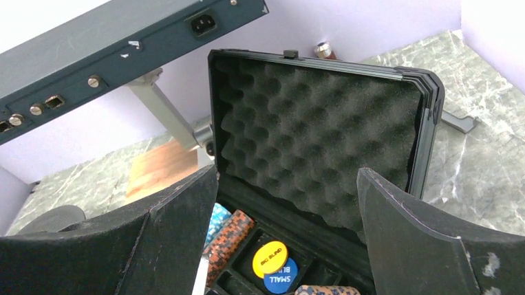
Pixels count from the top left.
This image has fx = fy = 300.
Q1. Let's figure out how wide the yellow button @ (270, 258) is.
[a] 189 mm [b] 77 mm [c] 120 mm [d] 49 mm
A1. [d]

